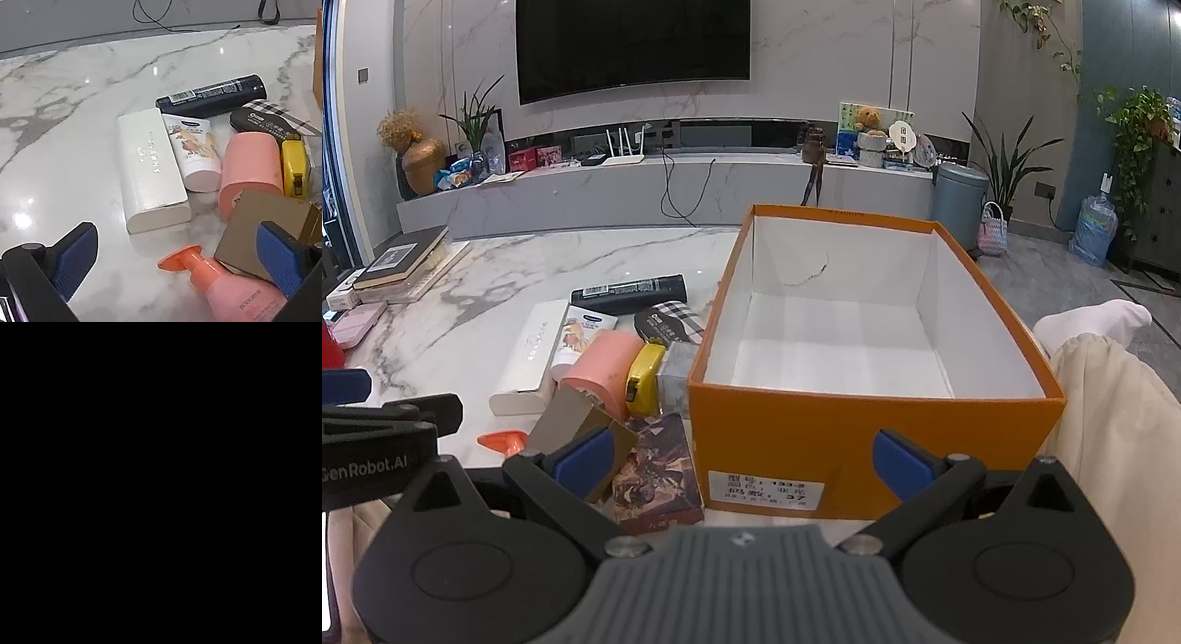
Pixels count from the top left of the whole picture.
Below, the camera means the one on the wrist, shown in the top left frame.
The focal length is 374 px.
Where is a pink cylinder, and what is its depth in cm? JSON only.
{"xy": [251, 166], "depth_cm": 30.1}
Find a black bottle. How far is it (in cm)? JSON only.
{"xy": [209, 96], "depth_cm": 44.6}
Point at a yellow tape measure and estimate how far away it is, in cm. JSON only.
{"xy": [293, 166], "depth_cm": 30.0}
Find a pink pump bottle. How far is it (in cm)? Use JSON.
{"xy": [234, 291], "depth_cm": 22.6}
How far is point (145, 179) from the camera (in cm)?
34.0
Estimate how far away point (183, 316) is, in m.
0.26
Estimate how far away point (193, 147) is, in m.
0.37
